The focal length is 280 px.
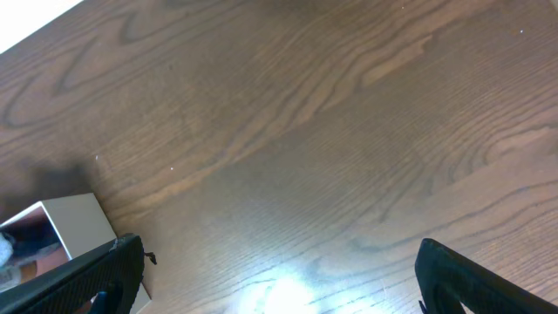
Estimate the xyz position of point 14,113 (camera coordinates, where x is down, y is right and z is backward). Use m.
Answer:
(-0.068, -0.427, -0.457)

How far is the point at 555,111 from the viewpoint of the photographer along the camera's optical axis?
1.256 ft

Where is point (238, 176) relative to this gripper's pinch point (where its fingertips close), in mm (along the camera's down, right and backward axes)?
(-4, -56, -327)

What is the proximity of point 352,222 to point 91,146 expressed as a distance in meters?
0.419

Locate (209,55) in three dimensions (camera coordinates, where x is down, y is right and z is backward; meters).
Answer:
(-0.153, -0.102, -0.430)

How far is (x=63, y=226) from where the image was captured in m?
0.357

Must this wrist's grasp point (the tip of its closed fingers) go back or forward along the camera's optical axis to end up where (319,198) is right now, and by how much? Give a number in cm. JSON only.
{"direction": "forward", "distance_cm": 31.5}

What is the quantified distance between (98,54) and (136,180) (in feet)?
0.694

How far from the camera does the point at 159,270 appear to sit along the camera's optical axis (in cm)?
43.0

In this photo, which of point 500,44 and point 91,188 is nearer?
point 500,44

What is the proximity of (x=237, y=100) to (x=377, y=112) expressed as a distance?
20.6 centimetres

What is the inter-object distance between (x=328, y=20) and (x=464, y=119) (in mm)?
239

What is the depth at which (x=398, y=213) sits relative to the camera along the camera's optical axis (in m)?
0.399

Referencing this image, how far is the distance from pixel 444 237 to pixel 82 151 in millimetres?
559

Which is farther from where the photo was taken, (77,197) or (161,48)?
(161,48)

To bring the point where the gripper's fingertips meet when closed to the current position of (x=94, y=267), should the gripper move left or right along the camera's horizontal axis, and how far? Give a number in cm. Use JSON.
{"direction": "left", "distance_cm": 4.8}

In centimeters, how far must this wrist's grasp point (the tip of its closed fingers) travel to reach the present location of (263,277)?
35.2

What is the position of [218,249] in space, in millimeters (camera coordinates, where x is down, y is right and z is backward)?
(141, -87, -422)

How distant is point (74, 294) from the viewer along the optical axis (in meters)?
0.066

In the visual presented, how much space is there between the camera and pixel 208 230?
16.70 inches

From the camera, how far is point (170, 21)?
43.6 centimetres

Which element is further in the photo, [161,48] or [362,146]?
[161,48]

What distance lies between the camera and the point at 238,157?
422mm

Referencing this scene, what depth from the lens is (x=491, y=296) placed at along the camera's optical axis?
61 millimetres

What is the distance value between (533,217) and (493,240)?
0.199 ft
